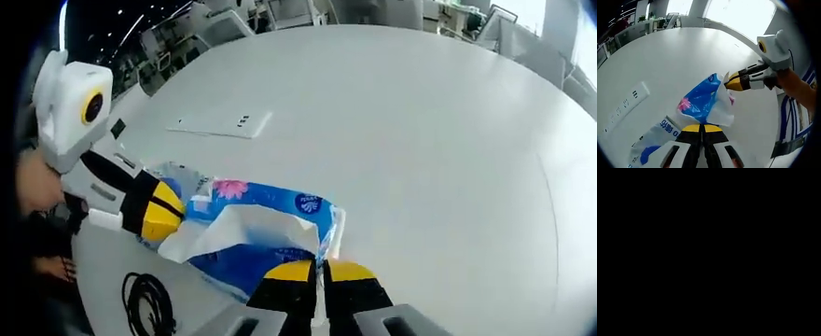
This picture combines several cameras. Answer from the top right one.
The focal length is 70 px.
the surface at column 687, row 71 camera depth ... 0.24 m
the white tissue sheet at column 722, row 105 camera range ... 0.12 m
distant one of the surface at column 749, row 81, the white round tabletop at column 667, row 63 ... the white round tabletop at column 667, row 63
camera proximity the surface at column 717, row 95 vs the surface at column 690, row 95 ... the surface at column 717, row 95
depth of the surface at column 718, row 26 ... 1.57 m
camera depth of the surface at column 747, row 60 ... 0.42 m
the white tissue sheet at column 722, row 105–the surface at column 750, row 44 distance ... 1.96 m
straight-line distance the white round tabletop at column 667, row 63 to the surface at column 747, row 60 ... 0.46 m
